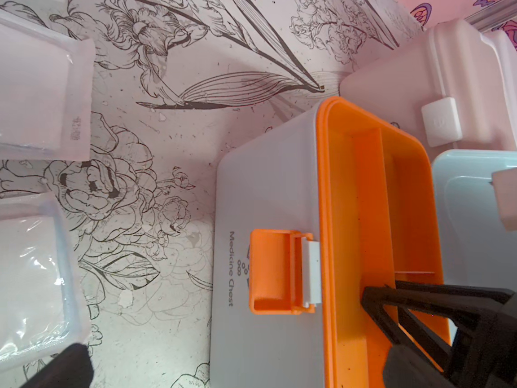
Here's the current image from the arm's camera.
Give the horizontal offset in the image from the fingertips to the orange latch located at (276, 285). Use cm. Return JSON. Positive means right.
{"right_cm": 2.1}
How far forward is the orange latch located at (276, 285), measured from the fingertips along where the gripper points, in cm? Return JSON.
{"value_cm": 7.1}
